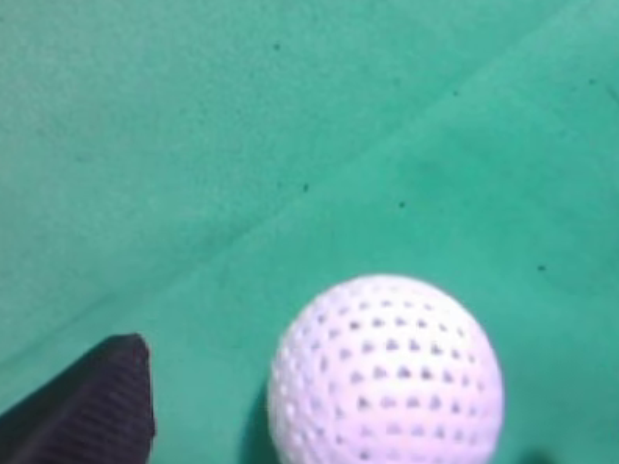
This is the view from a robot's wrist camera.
[request] Quick one: depth of the ball @ (x=385, y=397)? (Unit: centimetres) Return JSON.
[reply] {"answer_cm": 11.5}
[request] Quick one: depth of the spot at pixel (x=515, y=311)? (Unit: centimetres) Return JSON.
[reply] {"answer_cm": 15.7}
[request] Quick one: depth of the spot at pixel (x=593, y=228)? (Unit: centimetres) Return JSON.
[reply] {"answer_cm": 15.6}
[request] Quick one: depth of the spot at pixel (x=149, y=46)? (Unit: centimetres) Return JSON.
[reply] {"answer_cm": 15.3}
[request] Quick one: depth of the spot at pixel (x=222, y=144)? (Unit: centimetres) Return JSON.
[reply] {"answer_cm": 15.4}
[request] Quick one: depth of the spot at pixel (x=141, y=286)? (Unit: centimetres) Return JSON.
[reply] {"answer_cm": 15.5}
